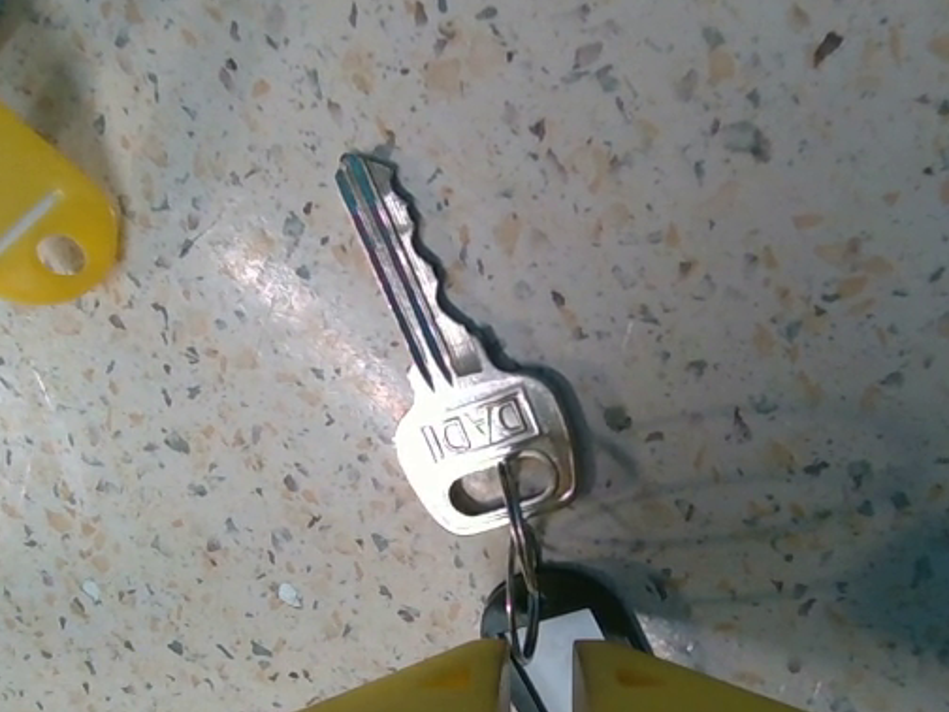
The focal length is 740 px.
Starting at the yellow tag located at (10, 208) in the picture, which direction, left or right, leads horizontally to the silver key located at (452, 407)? right
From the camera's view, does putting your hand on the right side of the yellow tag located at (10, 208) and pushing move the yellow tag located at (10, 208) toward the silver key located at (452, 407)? no
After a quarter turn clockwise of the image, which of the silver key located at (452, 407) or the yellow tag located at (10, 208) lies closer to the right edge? the yellow tag
